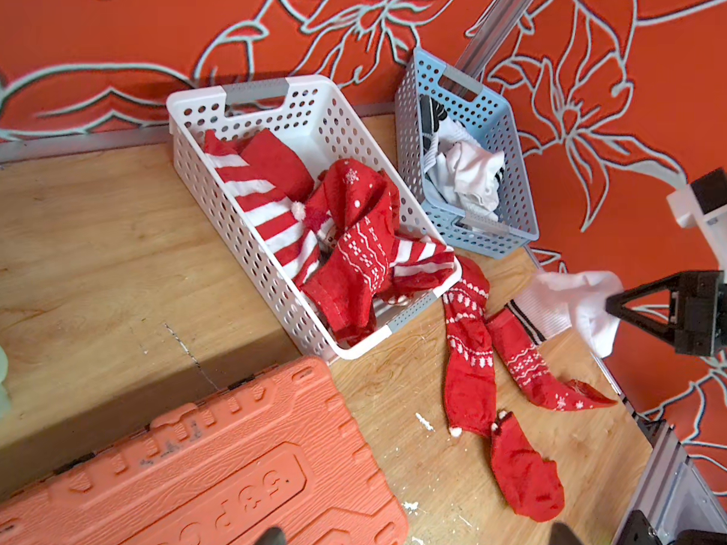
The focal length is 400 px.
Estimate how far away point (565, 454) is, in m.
0.595
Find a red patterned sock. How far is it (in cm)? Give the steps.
Pixel: (469, 381)
Edge pixels: (467, 259), (471, 431)
Apparent size = sqrt((471 - 467)^2 + (431 - 259)^2) = 172 px
Physical size: about 24.7 cm
Distance from the camera = focal length * physical size / apparent size = 400 * 24.7 / 172 = 57.4 cm
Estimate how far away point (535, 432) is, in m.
0.579
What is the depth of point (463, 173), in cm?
57.6
